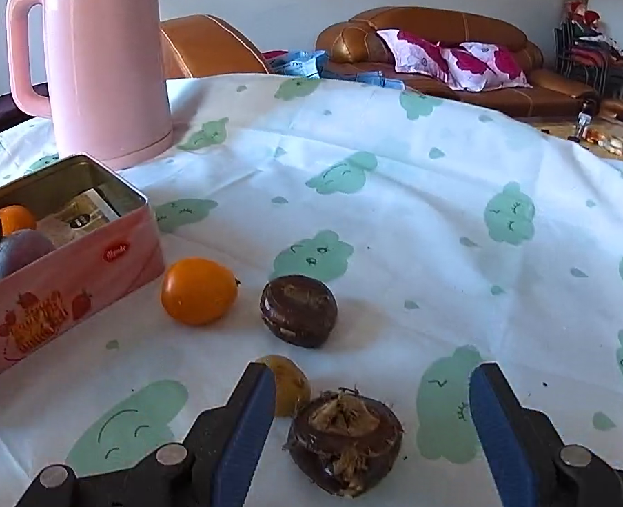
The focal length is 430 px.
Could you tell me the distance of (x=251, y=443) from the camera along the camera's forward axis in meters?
0.094

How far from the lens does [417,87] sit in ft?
6.265

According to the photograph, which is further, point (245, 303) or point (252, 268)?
point (252, 268)

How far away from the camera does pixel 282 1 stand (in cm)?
231.6

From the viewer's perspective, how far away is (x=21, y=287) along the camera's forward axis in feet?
0.610

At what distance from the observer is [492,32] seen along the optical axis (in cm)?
275.0

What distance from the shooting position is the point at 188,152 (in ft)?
1.361

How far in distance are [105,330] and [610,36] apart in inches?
182.97

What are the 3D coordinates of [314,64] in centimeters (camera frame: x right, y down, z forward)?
(-0.4, -63.7, 133.4)

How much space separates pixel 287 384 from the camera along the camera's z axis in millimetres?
167

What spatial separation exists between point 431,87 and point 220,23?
114.4cm

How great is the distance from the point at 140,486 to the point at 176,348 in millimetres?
147

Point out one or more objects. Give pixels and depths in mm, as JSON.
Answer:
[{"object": "pink kettle", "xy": [103, 55], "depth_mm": 340}, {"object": "pink tin", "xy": [41, 296], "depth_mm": 197}, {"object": "small yellow fruit", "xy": [289, 379], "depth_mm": 168}, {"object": "dark husked fruit", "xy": [344, 443], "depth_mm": 139}, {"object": "dark round fruit", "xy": [298, 309], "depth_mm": 204}]

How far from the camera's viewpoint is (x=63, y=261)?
202 mm

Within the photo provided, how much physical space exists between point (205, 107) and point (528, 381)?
430 millimetres

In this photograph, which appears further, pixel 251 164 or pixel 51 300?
pixel 251 164

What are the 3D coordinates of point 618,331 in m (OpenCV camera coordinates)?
(0.185, 0.048, 0.205)
